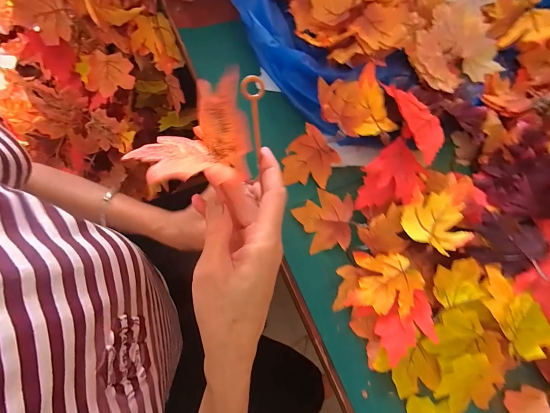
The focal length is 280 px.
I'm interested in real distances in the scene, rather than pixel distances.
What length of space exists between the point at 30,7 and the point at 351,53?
22.12 inches

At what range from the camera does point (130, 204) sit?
0.333 meters

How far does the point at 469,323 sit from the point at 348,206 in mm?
199

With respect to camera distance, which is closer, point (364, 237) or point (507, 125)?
point (364, 237)

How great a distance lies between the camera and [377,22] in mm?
399

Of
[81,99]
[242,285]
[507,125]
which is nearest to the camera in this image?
[242,285]

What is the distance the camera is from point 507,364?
1.153 ft

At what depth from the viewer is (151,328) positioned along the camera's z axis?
0.276 metres

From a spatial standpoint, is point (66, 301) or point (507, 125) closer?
point (66, 301)

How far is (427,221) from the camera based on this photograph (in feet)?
1.234

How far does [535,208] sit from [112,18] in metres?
0.673

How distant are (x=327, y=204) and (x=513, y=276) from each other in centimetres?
24.0

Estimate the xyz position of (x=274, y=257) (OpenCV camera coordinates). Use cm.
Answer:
(-0.1, 3.6, 20.2)

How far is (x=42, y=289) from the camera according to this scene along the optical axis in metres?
0.183

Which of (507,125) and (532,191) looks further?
(507,125)

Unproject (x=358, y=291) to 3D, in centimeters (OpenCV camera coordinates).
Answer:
(10.4, 10.5, 35.1)

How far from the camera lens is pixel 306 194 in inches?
15.71

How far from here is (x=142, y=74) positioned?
1.900 feet

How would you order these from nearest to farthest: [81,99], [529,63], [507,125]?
[507,125] < [529,63] < [81,99]

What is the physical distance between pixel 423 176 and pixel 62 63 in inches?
26.60

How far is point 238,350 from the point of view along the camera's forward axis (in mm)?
195

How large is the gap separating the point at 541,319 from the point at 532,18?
479 mm

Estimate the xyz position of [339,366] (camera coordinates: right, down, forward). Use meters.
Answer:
(0.077, 0.192, 0.339)
